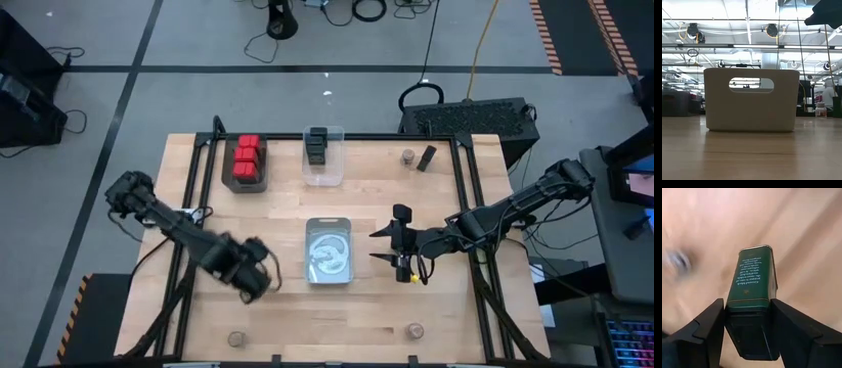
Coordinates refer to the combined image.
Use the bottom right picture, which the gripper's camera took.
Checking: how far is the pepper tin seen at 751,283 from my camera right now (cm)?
10.9 centimeters
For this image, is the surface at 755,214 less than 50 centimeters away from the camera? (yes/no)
yes
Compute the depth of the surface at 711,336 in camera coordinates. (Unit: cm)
6.5 centimeters
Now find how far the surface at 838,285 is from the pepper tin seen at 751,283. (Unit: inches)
7.7 inches
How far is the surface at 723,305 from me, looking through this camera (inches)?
3.6 inches
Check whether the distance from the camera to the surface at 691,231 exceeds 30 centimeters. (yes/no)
no
